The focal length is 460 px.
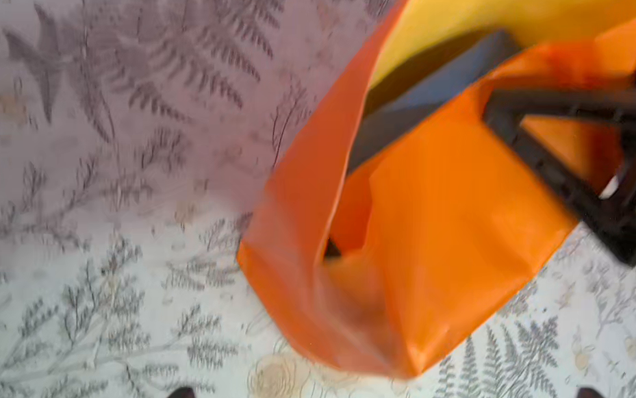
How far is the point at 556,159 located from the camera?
6.17 inches

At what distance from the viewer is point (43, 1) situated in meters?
0.25

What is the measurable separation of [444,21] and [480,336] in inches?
8.48

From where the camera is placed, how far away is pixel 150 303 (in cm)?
25.0

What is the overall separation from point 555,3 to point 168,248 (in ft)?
0.69

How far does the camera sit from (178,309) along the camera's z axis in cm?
25.4

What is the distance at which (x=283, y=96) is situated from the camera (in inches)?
11.10

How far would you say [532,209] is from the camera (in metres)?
0.16

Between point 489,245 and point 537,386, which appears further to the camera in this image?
point 537,386

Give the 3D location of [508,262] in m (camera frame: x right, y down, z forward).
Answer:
(0.069, 0.021, 0.160)

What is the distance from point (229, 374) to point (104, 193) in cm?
10.6

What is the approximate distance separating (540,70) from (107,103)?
0.21 metres

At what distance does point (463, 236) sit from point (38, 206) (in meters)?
0.20

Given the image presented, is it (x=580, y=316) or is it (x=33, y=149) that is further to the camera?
(x=580, y=316)

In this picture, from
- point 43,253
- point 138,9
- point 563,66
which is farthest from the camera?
point 138,9

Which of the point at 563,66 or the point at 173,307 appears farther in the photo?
the point at 173,307

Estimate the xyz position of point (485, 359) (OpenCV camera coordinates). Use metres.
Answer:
(0.111, 0.097, 0.299)

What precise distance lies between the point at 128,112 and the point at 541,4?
0.21 metres

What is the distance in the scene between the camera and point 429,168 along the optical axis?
0.16m

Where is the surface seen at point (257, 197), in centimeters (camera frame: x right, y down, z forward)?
(-3.2, -0.2, 27.0)

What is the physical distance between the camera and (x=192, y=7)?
27.3 cm

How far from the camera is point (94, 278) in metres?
0.24

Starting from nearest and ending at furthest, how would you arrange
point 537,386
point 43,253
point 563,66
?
1. point 563,66
2. point 43,253
3. point 537,386
